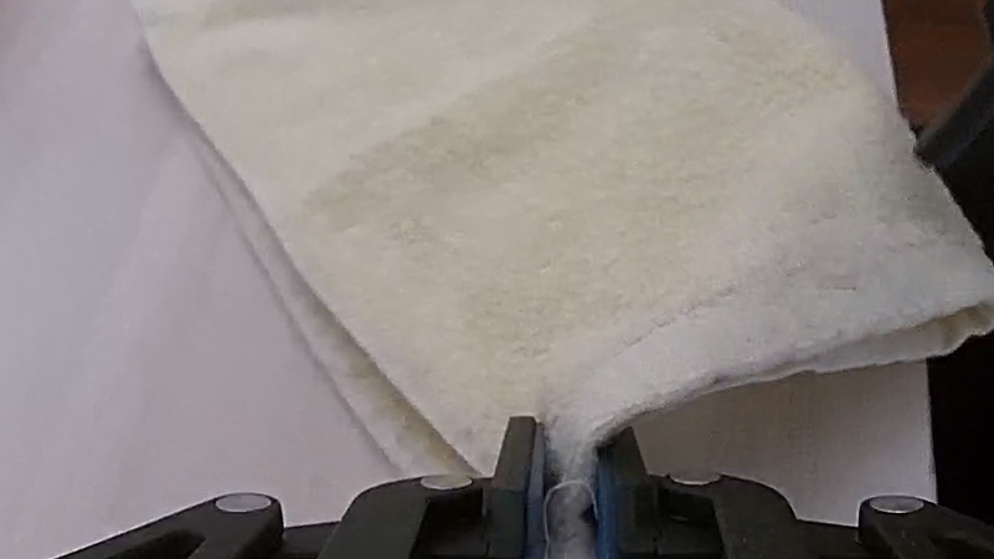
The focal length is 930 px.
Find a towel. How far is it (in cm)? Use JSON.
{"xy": [528, 158], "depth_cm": 22.1}
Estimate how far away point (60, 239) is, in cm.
25.5
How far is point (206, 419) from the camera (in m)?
0.205
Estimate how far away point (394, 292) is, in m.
0.208
